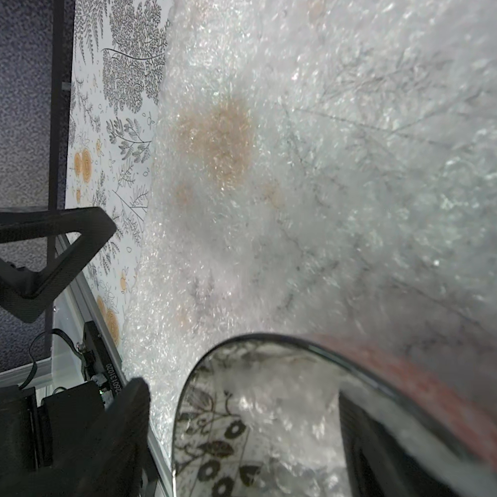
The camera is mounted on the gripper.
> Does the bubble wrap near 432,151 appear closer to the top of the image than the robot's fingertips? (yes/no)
Yes.
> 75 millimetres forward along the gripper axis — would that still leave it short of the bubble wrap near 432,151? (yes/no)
No.
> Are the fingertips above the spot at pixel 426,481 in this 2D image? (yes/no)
Yes.
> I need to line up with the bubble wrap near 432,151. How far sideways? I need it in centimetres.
6 centimetres to the right.
